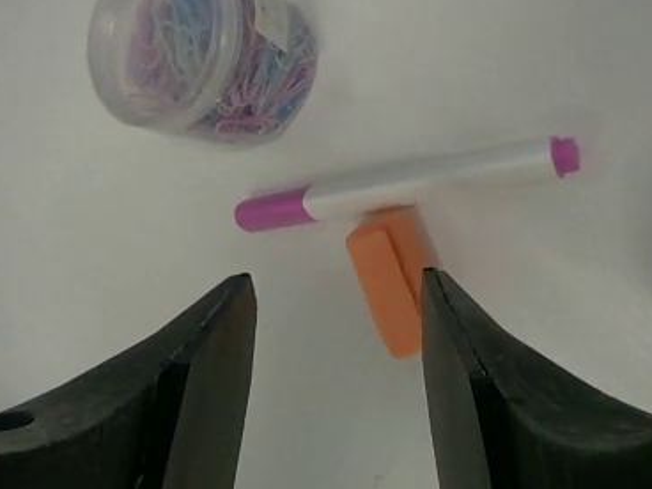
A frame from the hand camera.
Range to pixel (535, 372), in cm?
9.0 cm.
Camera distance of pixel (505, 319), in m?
0.223 m.
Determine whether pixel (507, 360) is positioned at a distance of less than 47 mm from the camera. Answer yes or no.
No.
